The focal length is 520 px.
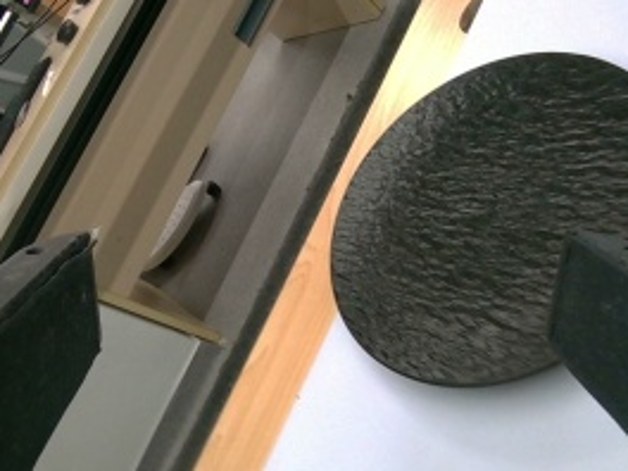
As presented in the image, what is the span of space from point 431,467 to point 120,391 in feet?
4.074

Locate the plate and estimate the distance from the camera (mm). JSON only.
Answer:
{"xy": [507, 212], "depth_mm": 306}

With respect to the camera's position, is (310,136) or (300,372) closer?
(300,372)

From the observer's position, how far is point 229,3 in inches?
52.75

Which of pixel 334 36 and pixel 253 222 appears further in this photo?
pixel 334 36

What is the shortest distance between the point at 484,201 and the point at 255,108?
5.770ft

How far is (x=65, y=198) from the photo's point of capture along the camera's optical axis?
1.187m

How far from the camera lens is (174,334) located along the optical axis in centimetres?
141.3

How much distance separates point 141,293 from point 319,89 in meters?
0.883

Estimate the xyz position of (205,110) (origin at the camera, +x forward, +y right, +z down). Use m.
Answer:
(1.369, -0.295, -0.338)

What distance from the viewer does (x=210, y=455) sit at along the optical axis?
1.427ft

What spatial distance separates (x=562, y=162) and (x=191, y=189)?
1.646 m

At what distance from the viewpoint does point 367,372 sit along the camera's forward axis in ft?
1.105

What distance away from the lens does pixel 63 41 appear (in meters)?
1.207

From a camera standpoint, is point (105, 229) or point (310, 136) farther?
point (310, 136)

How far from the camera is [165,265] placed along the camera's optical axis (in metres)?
1.935

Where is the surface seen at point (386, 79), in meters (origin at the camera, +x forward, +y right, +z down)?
(0.486, 0.066, -0.146)

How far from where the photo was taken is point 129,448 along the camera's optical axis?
138.7 centimetres
